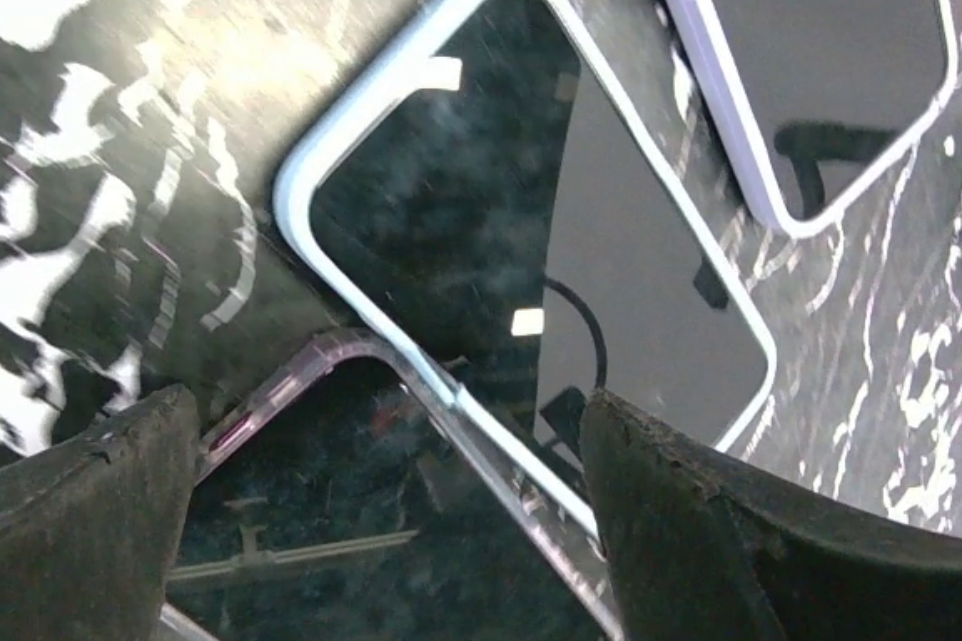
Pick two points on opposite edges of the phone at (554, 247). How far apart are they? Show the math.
Real span ≈ 7.9 cm
Endpoints: (423, 378), (655, 149)
Span in pixels = √((655 − 423)² + (378 − 149)²) = 326 px
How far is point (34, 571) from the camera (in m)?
0.083
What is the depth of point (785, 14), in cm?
17.5
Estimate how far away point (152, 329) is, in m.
0.143
